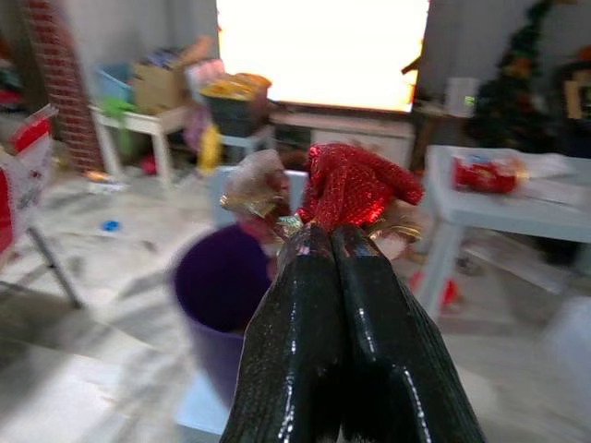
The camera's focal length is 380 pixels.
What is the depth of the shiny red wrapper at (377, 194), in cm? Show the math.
Real span ≈ 3.7 cm
Opposite edges: (308, 181), (419, 202)
Span in the image = sqrt((419 - 308)^2 + (202 - 181)^2) = 113 px
Depth = focal length * real span / span in the image = 380 * 3.7 / 113 = 12.4 cm
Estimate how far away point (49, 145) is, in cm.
109.3
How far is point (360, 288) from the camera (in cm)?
6.7
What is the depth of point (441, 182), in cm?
110.3
